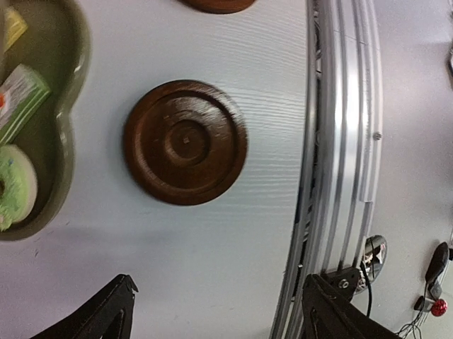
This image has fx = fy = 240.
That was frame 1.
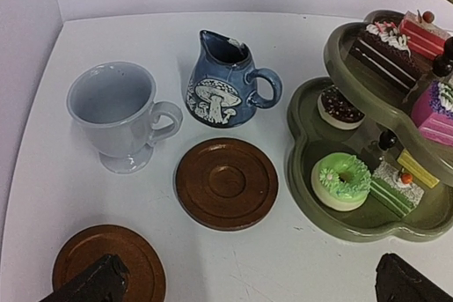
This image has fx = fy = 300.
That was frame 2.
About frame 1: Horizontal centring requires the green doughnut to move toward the right.
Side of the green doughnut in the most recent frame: right.
